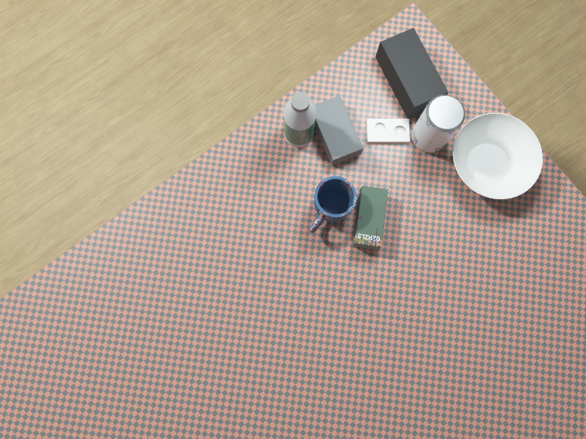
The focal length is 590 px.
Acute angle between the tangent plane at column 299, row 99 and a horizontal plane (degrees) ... 0°
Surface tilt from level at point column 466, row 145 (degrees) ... 47°
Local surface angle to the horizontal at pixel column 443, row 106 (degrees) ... 0°
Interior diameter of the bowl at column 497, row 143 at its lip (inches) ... 6.1 inches
